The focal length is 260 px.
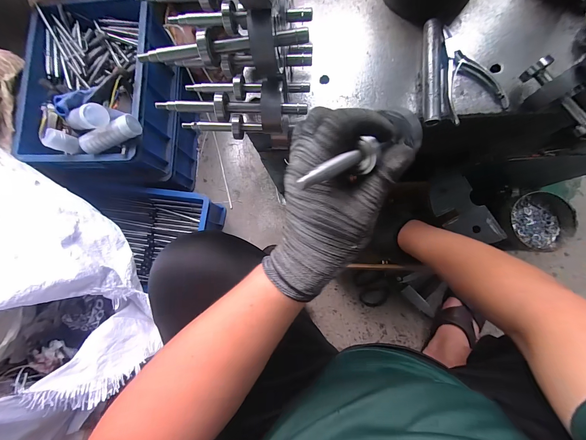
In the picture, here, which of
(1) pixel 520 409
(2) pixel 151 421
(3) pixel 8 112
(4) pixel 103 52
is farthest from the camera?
(4) pixel 103 52

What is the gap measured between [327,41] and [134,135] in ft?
1.39

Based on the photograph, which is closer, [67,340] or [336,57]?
[336,57]

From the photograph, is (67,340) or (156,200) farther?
(156,200)

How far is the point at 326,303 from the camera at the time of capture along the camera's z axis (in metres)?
0.76

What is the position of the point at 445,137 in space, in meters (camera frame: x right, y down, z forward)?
(0.310, -0.167, 0.522)

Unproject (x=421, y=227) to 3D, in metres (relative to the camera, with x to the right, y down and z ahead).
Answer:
(0.236, 0.013, 0.471)

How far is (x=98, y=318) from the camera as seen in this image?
1.633ft

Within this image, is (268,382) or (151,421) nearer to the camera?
(151,421)

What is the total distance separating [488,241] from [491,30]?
0.39 metres

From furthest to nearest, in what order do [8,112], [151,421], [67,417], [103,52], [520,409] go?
1. [103,52]
2. [8,112]
3. [67,417]
4. [520,409]
5. [151,421]

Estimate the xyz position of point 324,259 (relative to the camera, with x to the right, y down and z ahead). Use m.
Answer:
(0.025, 0.031, 0.203)

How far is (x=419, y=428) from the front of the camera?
0.24 m

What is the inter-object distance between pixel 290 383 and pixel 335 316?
0.44 meters

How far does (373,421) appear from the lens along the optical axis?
25.1cm

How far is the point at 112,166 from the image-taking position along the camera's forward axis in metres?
0.62

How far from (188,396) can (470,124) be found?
62.8 cm

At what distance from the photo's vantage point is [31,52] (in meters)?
0.62

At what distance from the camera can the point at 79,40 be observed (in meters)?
0.65

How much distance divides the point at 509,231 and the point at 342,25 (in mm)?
521

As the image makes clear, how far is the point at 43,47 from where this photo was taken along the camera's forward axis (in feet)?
2.08

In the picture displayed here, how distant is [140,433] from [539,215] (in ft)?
2.56

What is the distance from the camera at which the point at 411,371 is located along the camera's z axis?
323 millimetres
